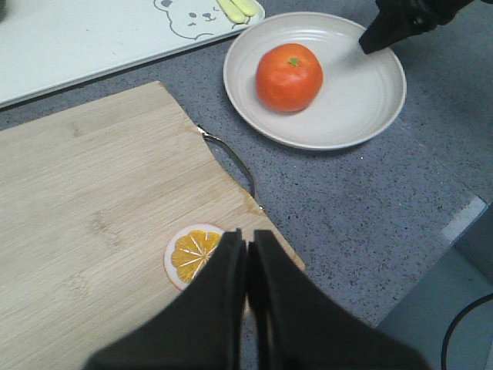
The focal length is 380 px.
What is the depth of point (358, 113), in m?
0.429
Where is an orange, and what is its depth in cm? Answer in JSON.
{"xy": [290, 73], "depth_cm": 37.8}
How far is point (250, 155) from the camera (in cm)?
37.9
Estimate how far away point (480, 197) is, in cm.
40.0
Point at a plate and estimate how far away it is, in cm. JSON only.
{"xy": [358, 102], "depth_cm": 43.9}
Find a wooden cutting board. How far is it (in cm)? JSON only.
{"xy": [105, 176], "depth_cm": 31.7}
